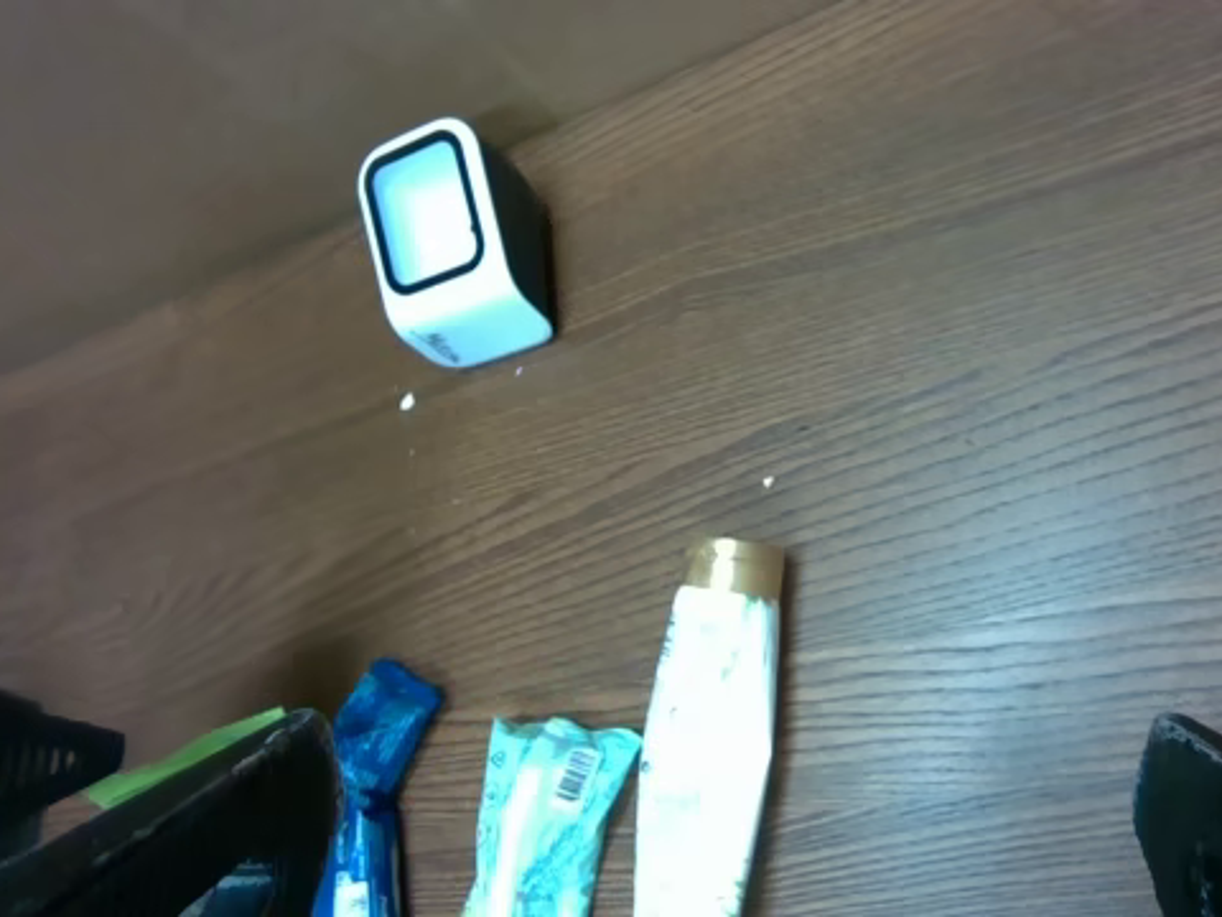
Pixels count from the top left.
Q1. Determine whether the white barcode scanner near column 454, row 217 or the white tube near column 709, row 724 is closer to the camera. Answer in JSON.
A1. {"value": "white tube"}

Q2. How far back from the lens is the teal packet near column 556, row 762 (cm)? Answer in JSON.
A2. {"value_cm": 40.7}

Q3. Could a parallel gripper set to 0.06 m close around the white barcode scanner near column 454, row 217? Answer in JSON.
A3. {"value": false}

